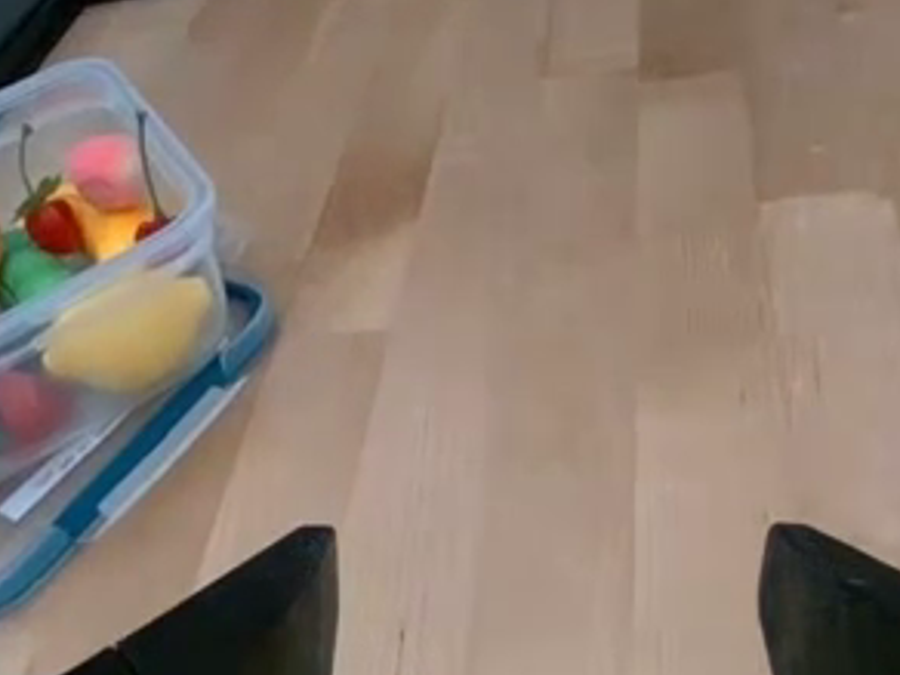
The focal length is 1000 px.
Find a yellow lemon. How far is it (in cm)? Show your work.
Location: (121, 337)
Endpoints: (52, 374), (210, 296)
Span in the image = √((210 − 52)² + (374 − 296)²) = 176 px
Physical span ≈ 5.9 cm
Distance from the camera = focal length × physical span ÷ span in the image = 1000 × 5.9 ÷ 176 = 33.5 cm
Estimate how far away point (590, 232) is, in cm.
39.3
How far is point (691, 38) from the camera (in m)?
0.478
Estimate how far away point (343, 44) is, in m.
0.556
